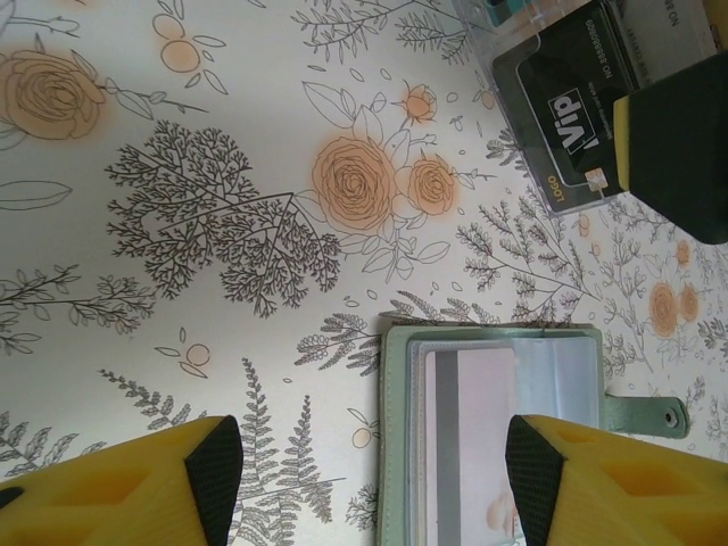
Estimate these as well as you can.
### Could you figure out which of pixel (502,41) and pixel (347,131) is farther away?
pixel (502,41)

### camera-to-pixel (291,140) minus camera-to-pixel (110,253)? (in centimeters) Just the number.
3.5

### farther from camera: pixel (242,341) or pixel (520,224)?
pixel (520,224)

### Calculate the distance from pixel (291,140) to pixel (110,253). (in centimeters) Just the number.
7.6

